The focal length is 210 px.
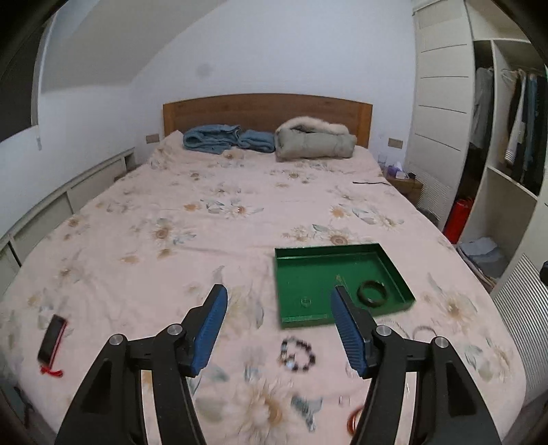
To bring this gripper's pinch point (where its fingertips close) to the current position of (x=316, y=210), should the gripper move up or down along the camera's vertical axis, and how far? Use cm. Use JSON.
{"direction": "up", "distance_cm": 11.9}

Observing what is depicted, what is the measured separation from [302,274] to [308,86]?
1.609 meters

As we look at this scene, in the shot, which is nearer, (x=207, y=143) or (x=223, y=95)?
(x=207, y=143)

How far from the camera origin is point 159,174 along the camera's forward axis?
1124 millimetres

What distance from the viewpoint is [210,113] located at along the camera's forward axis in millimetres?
1524

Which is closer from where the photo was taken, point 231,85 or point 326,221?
point 326,221

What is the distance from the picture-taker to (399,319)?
0.375 m

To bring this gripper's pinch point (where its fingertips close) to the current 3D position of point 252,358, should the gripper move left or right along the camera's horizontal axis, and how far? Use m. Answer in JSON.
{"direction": "left", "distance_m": 0.044}

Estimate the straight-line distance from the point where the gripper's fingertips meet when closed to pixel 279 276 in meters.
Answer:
0.368

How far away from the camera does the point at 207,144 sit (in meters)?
1.342

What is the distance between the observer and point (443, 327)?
1.099 feet

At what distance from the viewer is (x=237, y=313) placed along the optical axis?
39.3cm

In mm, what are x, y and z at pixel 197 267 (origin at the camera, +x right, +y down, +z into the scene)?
(-204, 86, 497)

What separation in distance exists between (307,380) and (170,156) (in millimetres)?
1541

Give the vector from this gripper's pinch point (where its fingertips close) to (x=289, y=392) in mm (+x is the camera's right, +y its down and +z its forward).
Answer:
(17, 217, 135)

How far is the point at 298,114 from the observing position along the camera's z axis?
1530 mm

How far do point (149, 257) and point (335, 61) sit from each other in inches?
74.18

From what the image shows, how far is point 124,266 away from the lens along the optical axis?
0.469 meters

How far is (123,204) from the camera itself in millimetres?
791

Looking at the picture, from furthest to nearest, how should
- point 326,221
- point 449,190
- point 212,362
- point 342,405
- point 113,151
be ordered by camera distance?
point 113,151 > point 449,190 > point 326,221 > point 212,362 > point 342,405

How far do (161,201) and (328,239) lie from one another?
709 millimetres

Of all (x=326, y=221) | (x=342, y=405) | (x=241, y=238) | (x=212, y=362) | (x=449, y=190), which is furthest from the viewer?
(x=449, y=190)

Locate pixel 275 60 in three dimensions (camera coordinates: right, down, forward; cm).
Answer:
(-3.0, -141.6, 130.6)

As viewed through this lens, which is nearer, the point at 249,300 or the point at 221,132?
the point at 249,300

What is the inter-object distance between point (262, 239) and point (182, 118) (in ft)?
5.288

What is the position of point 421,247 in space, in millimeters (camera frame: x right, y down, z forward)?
(477, 48, 588)

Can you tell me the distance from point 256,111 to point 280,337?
66.12 inches
